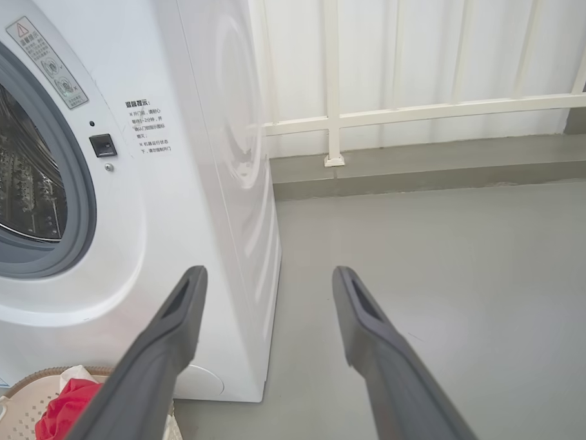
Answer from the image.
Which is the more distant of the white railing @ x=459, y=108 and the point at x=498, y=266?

the white railing @ x=459, y=108

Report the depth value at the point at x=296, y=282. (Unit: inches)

~33.2 in

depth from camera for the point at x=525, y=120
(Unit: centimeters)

~137.2 cm

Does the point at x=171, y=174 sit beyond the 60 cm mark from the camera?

no

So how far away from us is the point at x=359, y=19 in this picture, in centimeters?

~119.6 cm

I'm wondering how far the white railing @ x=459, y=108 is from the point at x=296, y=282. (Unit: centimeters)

~91.2 cm

